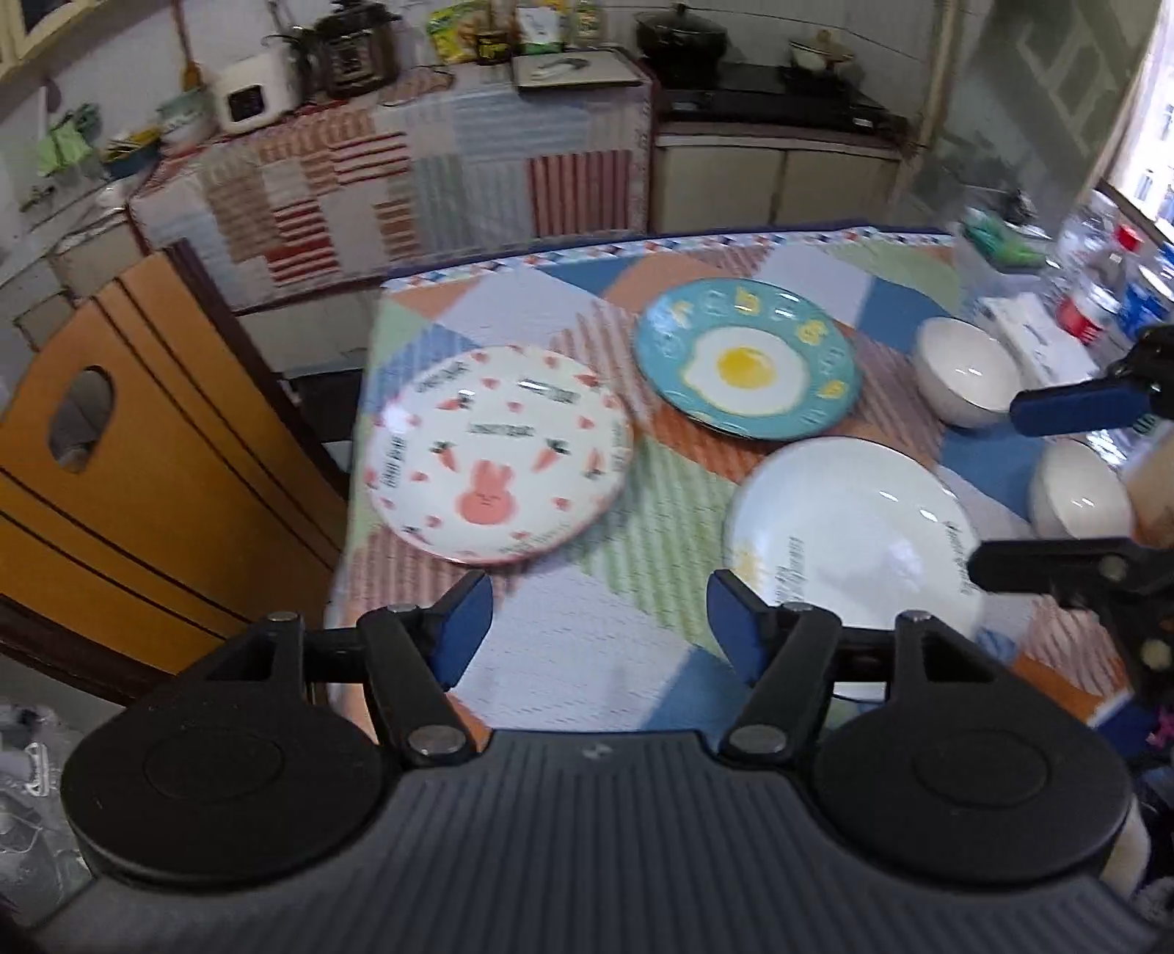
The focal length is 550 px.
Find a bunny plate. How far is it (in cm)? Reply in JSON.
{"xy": [499, 452], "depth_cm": 42.1}
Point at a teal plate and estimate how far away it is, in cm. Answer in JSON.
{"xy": [752, 359], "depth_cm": 47.4}
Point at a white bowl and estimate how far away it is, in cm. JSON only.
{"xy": [968, 376], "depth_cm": 43.6}
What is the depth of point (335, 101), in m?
1.050
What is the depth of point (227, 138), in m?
1.012
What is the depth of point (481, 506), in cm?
39.1
